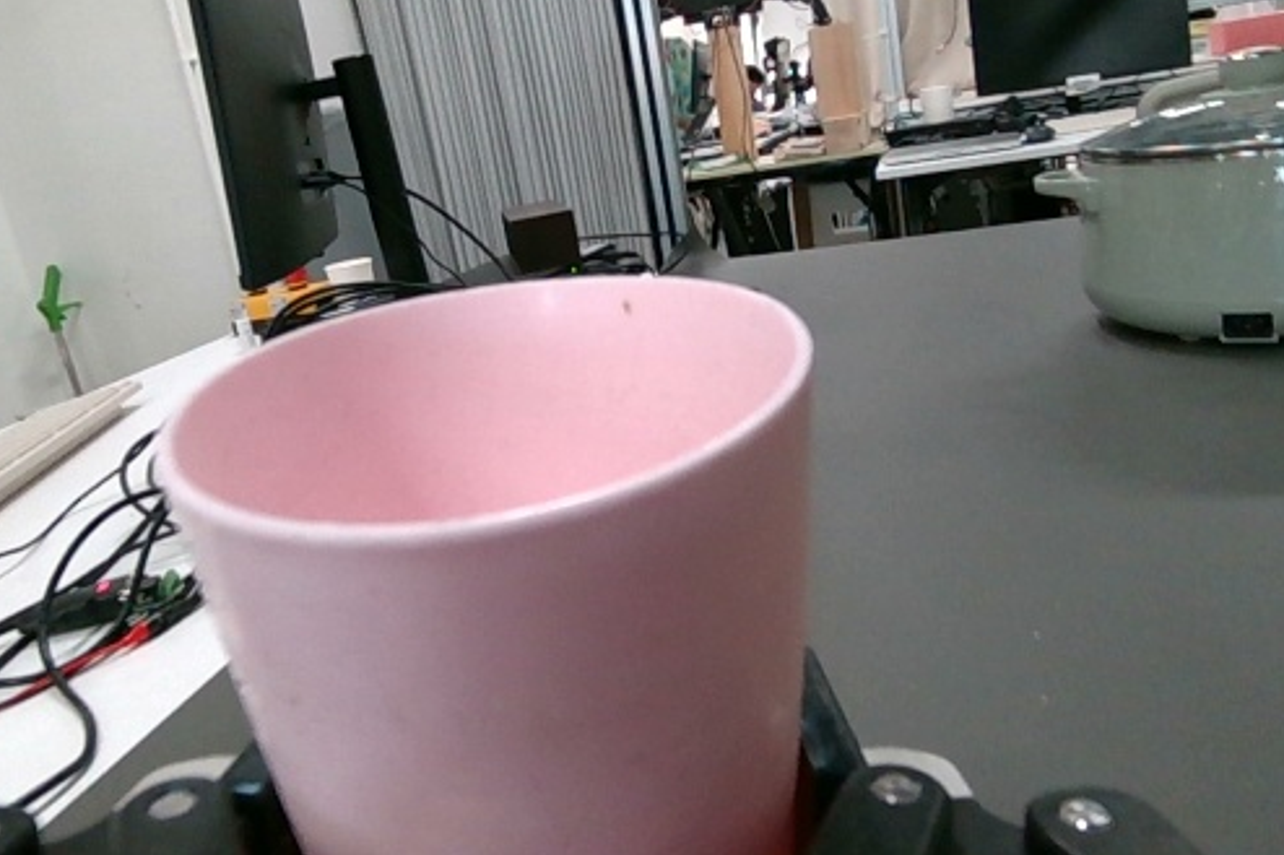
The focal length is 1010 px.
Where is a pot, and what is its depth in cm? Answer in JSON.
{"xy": [1267, 219], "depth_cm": 64.5}
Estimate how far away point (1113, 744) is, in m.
0.332
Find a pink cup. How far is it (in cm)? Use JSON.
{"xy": [513, 583], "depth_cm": 7.7}
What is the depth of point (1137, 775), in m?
0.316
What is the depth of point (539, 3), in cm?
253.5
